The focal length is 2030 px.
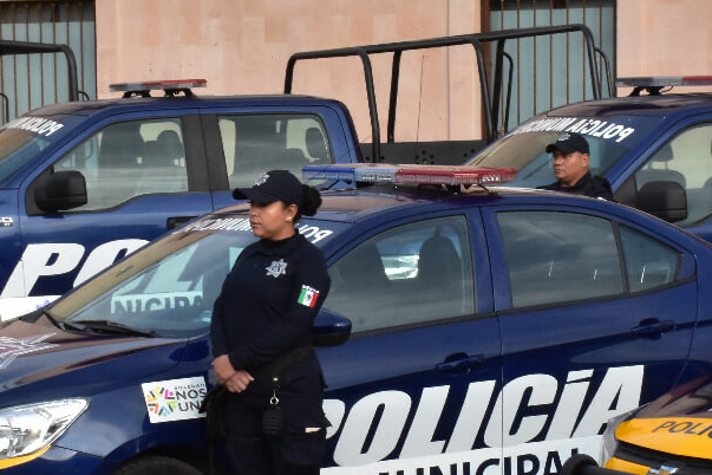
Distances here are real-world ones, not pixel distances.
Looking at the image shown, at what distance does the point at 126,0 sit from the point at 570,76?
5.23 metres

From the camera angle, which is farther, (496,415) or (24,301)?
(24,301)

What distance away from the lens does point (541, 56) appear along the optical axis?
20955mm

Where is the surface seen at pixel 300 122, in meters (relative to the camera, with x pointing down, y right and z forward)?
(-0.74, -0.36, 13.09)

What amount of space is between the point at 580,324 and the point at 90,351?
1.99 m

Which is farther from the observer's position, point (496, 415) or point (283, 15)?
point (283, 15)

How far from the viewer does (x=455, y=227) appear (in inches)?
317

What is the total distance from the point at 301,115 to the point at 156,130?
0.97 metres

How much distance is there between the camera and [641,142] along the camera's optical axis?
11155mm

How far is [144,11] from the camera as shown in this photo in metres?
22.7

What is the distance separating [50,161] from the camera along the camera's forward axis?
41.0 feet

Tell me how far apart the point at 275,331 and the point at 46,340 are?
115cm

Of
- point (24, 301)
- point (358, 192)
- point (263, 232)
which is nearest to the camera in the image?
point (263, 232)

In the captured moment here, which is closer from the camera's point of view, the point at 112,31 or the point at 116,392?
the point at 116,392

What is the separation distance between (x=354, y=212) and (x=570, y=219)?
0.94 meters

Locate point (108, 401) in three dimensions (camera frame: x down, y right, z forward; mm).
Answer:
(578, -876, 7177)

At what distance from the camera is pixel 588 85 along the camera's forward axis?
20591mm

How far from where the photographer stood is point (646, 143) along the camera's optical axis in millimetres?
11154

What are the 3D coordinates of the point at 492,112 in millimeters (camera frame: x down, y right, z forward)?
(-946, 1042, 15473)

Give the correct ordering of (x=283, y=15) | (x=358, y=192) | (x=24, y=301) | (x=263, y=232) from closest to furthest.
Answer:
(x=263, y=232) → (x=358, y=192) → (x=24, y=301) → (x=283, y=15)

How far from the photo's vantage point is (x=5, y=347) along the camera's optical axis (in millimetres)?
7684

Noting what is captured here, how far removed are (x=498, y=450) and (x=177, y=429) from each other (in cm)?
134

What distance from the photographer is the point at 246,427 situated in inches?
281
